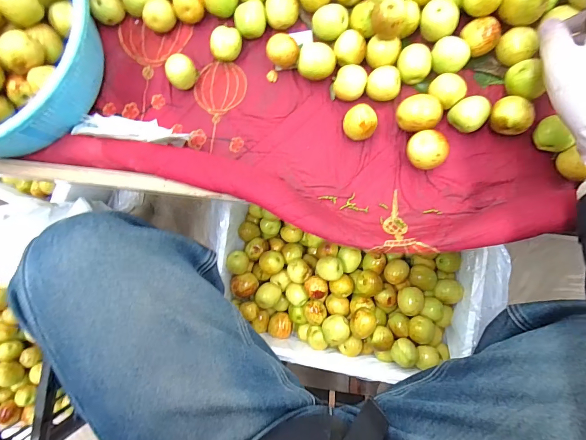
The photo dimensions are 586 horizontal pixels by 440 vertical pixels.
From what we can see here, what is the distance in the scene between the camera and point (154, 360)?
30.7 centimetres

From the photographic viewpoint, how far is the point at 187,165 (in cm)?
33.3

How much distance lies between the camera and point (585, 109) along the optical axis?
25.0 centimetres

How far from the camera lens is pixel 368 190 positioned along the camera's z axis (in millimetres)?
368

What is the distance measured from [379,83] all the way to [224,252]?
1.040 feet

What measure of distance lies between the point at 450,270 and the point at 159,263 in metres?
0.414

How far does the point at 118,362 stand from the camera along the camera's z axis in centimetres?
29.3

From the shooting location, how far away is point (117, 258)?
0.972 feet

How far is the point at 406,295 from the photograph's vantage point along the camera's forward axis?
47.4 cm

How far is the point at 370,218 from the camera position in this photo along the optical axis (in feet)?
1.178

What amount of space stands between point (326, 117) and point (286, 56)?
7.9cm

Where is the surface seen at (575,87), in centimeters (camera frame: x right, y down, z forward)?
(21.6, -10.1, 25.3)

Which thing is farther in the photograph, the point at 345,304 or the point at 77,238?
the point at 345,304

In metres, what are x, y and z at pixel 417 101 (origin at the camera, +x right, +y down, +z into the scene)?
(0.130, -0.124, 0.342)

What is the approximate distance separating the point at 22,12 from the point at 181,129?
0.609ft

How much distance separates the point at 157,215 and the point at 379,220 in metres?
0.593

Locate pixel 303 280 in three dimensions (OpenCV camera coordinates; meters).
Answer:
(0.016, 0.091, 0.498)

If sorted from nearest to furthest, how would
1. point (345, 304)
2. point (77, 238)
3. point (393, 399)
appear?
point (77, 238) < point (393, 399) < point (345, 304)

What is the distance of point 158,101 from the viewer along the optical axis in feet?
1.287

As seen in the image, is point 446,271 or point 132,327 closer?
point 132,327

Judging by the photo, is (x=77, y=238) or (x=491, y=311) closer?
(x=77, y=238)

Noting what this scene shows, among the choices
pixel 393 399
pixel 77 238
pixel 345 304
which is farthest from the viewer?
pixel 345 304

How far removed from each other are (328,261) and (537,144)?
10.72 inches
